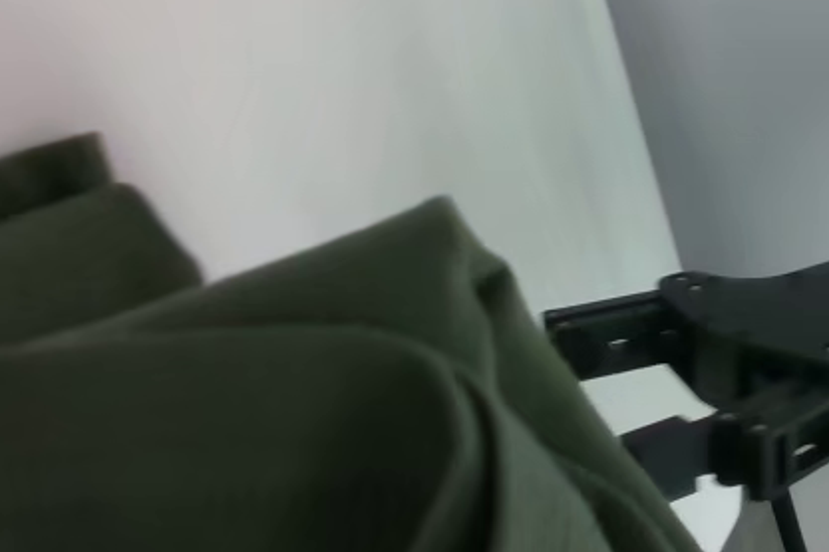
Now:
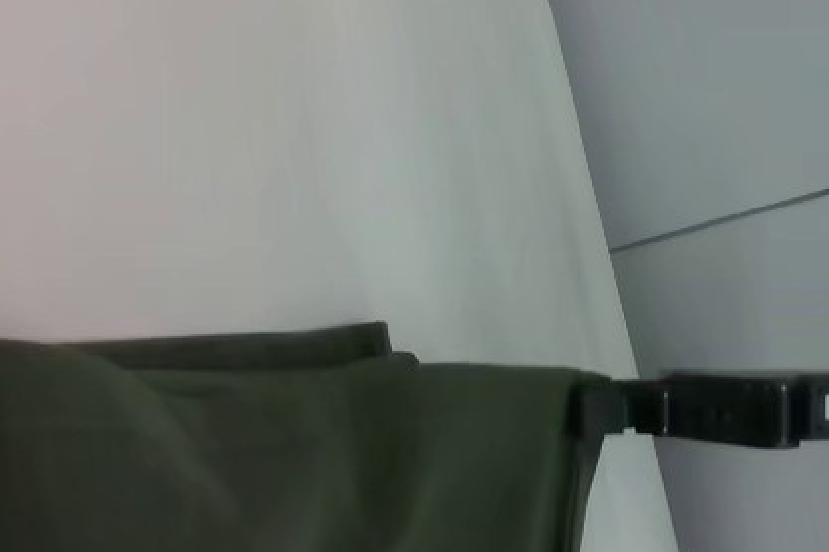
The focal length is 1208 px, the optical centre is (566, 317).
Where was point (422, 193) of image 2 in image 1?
out of view
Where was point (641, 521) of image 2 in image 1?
[610, 217]
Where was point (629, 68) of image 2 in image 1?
out of view
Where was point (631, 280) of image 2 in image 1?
out of view
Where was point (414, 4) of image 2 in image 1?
out of view
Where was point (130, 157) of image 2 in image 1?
out of view
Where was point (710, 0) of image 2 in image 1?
out of view
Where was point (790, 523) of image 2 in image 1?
[801, 188]
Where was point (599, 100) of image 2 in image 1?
out of view
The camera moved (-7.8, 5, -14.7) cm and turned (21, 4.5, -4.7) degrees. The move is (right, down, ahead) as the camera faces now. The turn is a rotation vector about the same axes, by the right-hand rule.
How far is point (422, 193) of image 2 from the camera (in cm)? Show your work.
Same point in image 1: out of view, so can't triangulate
Estimated depth ≈ 55.4 cm
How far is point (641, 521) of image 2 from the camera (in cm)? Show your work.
Same point in image 1: (610, 217)
Lens distortion: small
Corrected for the turn = (610, 217) rotated by (-21, -4.5, 4.7) degrees = (503, 669)
Shift in y = 669 − 521 = 148 px
Pixels from centre = 669 − 317 = 352 px
Depth = (focal length × move down − pixels from centre × move ahead) ÷ shift = (1208 × 5 − 352 × (-14.7)) ÷ 148 = (6040 − (-5174.4)) ÷ 148 = 11214.4 ÷ 148 = 75.8 cm
